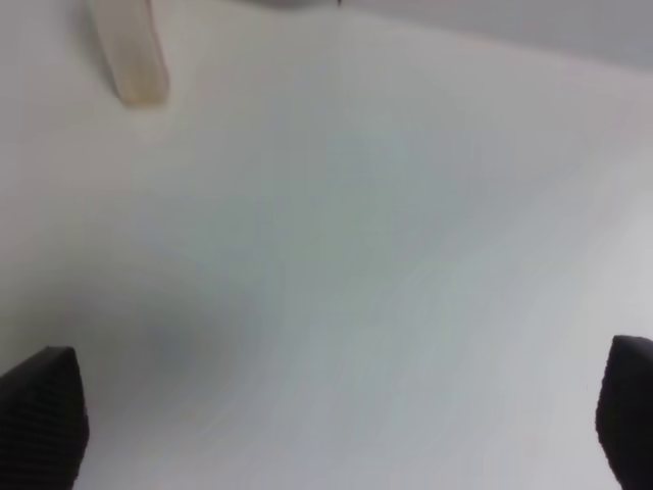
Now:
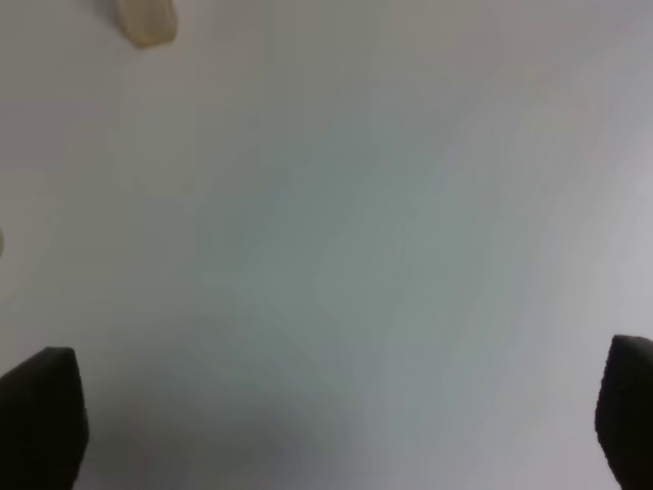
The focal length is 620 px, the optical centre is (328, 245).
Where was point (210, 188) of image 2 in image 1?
[181, 305]
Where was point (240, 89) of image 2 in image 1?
[221, 192]
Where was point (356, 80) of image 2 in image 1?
[337, 198]
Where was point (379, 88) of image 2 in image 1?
[357, 211]
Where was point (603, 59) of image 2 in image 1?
[570, 211]
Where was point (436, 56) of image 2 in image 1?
[415, 182]
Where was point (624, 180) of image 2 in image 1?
[572, 350]
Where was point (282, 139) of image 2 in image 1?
[257, 257]
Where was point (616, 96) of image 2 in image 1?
[576, 255]
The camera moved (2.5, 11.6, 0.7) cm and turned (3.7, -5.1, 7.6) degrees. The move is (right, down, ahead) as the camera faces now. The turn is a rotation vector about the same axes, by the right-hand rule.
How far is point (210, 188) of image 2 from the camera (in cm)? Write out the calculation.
Same point in image 1: (181, 305)
Lens distortion: small
Without the rotation = (181, 305) rotated by (-3.7, 5.1, -7.6) degrees = (249, 360)
Shift in y = 360 - 188 = 172 px
Pixels from centre = 360 - 245 = 115 px
Depth = (focal length · move down - pixels from centre · move ahead) / shift = (620 · 11.6 - 115 · 0.7) / 172 = (7192 - 80.5) / 172 = 7111.5 / 172 = 41.3 cm
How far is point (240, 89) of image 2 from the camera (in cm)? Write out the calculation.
Same point in image 1: (221, 192)
Lens distortion: small
Without the rotation = (221, 192) rotated by (-3.7, 5.1, -7.6) degrees = (274, 243)
Shift in y = 243 - 89 = 154 px
Pixels from centre = 243 - 245 = -2 px
Depth = (focal length · move down - pixels from centre · move ahead) / shift = (620 · 11.6 - (-2) · 0.7) / 154 = (7192 - (-1.4)) / 154 = 7193.4 / 154 = 46.7 cm
